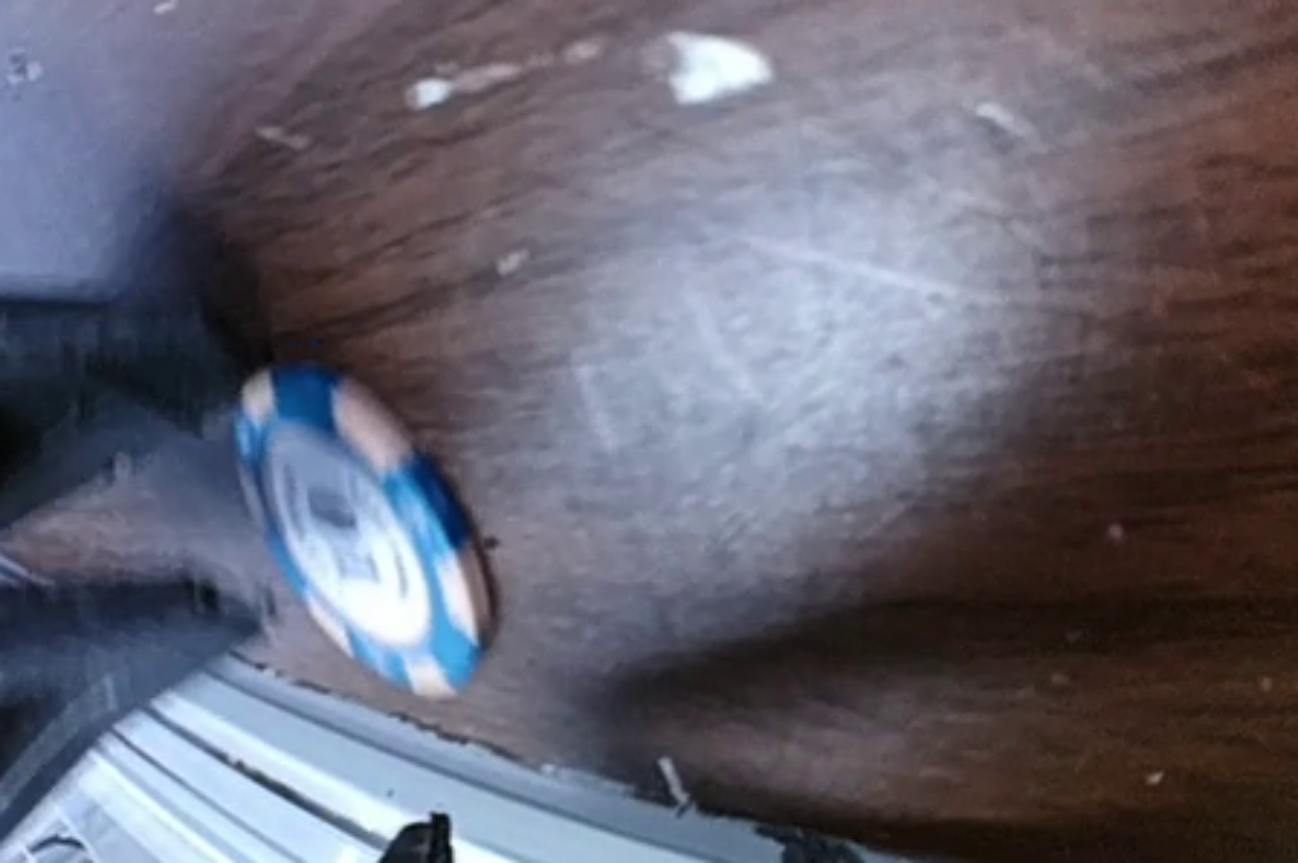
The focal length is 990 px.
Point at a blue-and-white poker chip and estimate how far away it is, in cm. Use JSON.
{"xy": [360, 514], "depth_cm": 10.1}
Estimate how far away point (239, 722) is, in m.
0.176
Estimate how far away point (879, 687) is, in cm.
6.9
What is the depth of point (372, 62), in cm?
7.6
